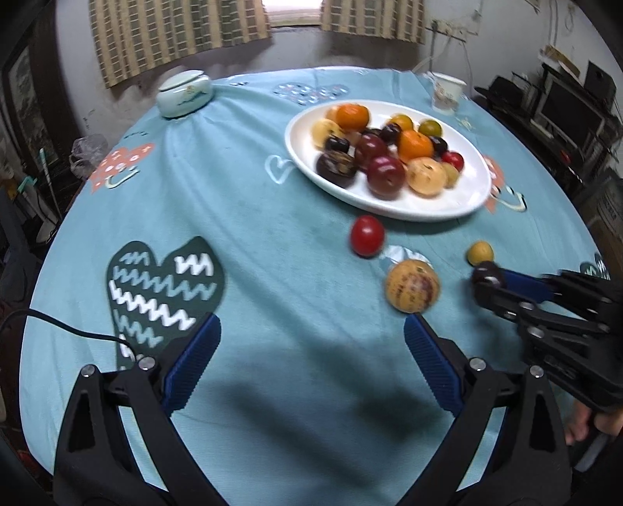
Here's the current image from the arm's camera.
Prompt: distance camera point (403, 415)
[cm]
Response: 12.3 cm

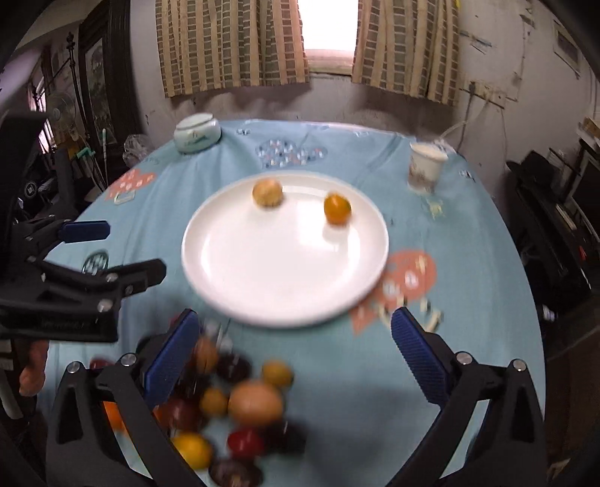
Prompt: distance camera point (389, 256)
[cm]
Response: 28.2 cm

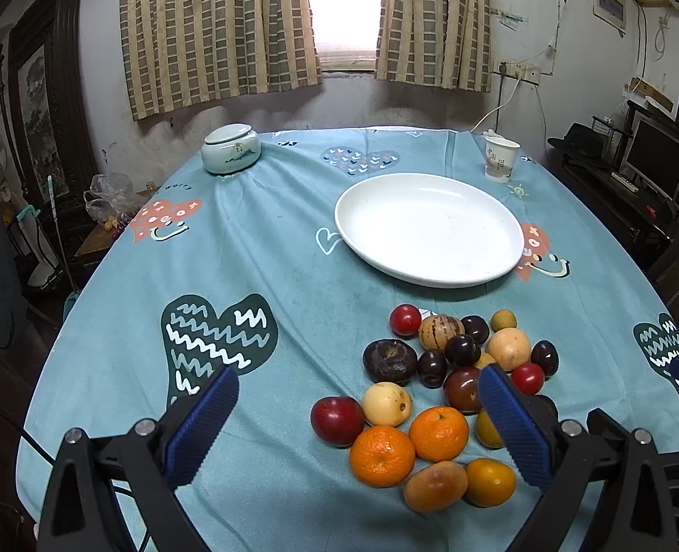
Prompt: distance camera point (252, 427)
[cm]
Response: 21.7 cm

